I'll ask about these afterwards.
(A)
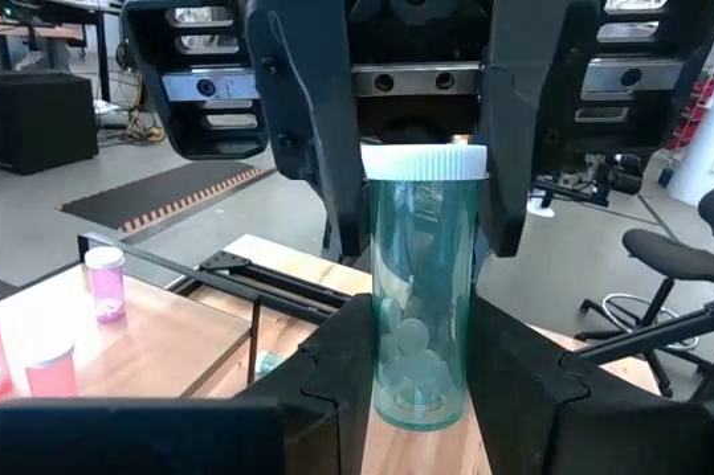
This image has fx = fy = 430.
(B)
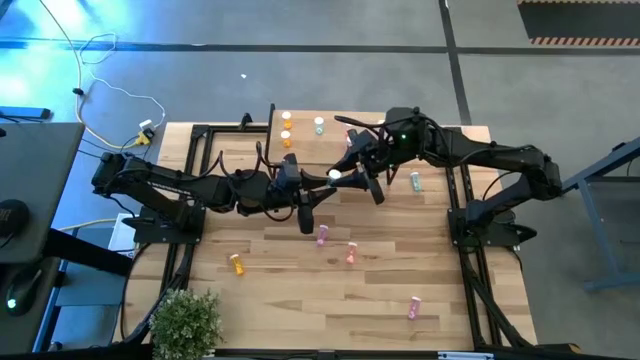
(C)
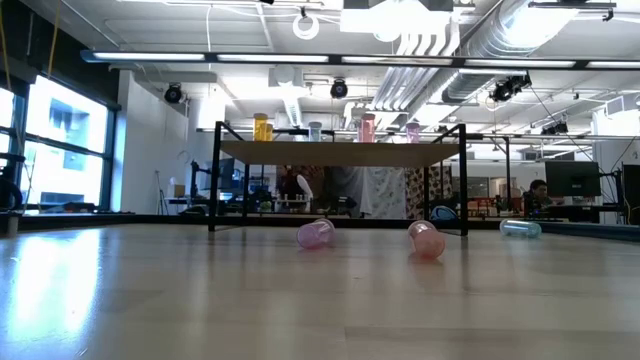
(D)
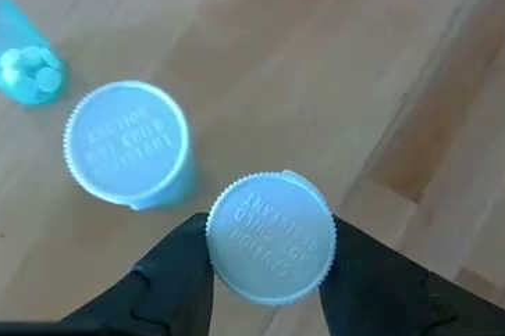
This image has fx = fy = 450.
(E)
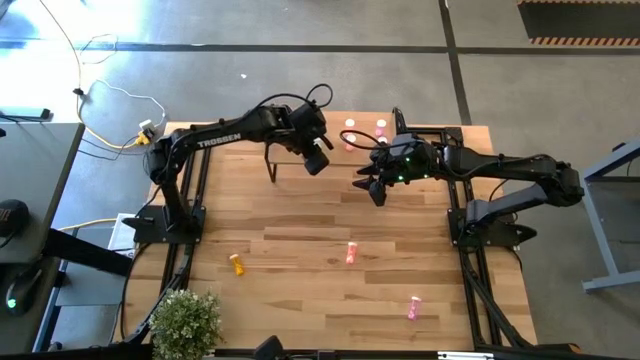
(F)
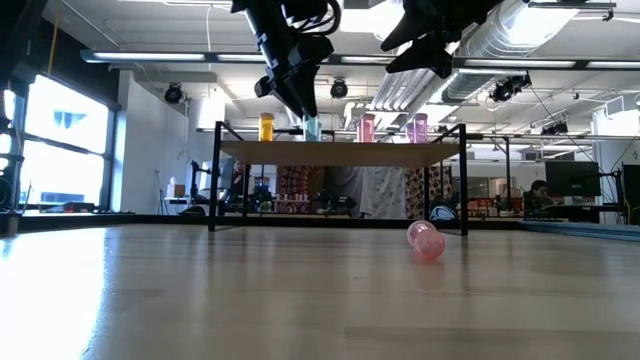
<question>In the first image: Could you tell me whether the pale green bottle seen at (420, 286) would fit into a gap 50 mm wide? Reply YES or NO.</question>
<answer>YES</answer>
